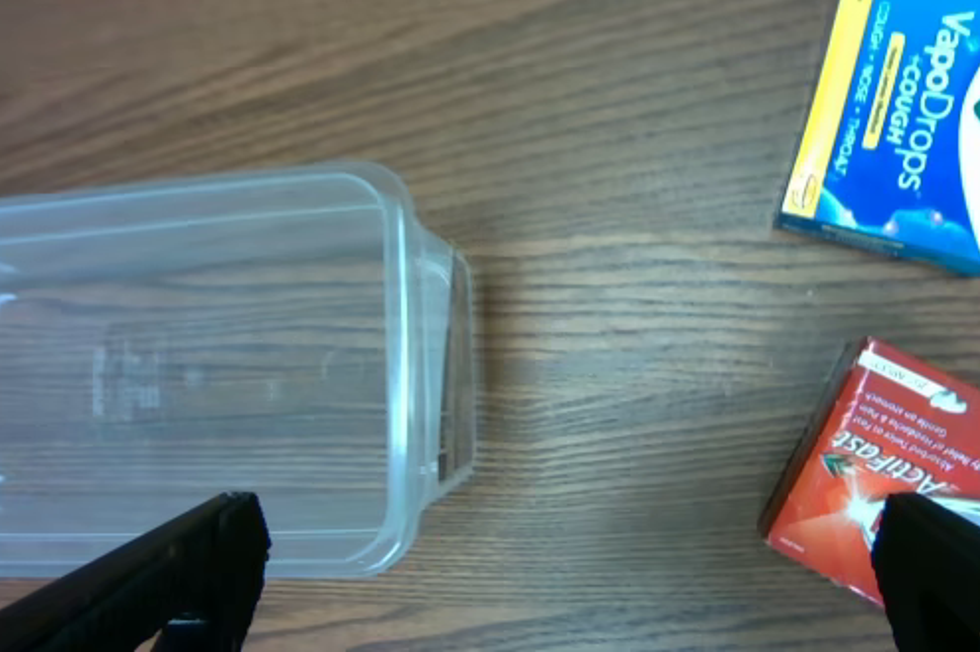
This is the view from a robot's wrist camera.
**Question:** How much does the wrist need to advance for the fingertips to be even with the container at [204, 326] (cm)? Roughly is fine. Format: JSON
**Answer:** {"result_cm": 22}

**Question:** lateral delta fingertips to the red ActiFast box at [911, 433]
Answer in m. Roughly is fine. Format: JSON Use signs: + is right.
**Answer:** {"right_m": 0.13}

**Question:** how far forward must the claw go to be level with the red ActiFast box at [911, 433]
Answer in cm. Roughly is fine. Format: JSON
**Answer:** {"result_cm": 12}

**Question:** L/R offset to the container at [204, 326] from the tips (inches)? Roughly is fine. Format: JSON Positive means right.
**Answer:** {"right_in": -7}

